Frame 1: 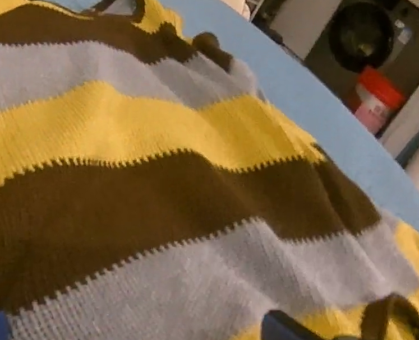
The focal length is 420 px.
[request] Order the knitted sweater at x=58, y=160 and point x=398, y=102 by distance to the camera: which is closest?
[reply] The knitted sweater at x=58, y=160
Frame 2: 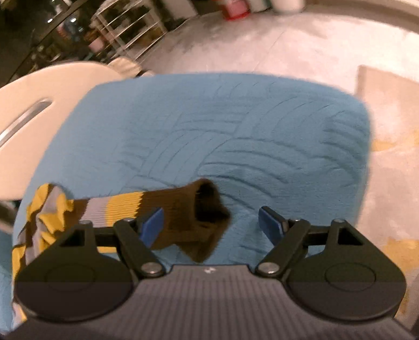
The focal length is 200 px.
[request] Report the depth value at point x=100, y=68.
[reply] ~0.78 metres
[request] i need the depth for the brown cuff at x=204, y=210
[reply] ~0.17 metres
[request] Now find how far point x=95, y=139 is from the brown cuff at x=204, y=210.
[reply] ~0.27 metres
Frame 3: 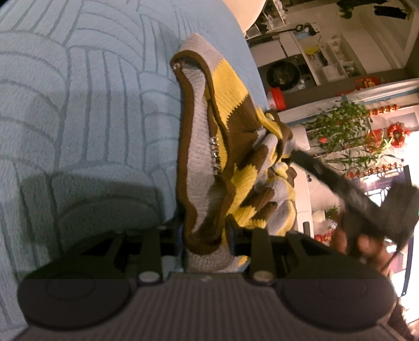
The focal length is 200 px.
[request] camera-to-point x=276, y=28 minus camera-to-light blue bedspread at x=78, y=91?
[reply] ~2.07 metres
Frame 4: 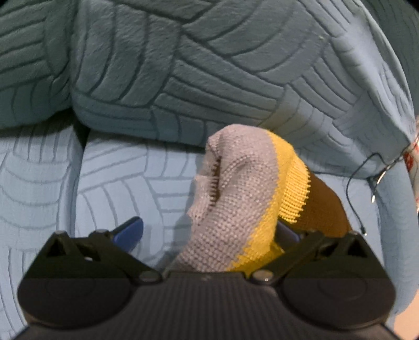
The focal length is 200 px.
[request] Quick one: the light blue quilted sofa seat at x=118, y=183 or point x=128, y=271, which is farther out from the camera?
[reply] The light blue quilted sofa seat at x=118, y=183
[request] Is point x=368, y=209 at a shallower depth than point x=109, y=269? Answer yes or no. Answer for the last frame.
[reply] No
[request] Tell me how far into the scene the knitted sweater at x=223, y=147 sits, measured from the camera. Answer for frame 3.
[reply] ~0.16 metres
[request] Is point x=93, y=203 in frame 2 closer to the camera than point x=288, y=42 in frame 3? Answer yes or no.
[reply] Yes
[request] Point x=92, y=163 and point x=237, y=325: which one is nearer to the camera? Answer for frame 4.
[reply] Point x=237, y=325
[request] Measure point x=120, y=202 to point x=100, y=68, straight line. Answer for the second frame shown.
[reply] ~0.89 metres
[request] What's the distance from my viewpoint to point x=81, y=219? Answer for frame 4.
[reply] ~0.16 metres
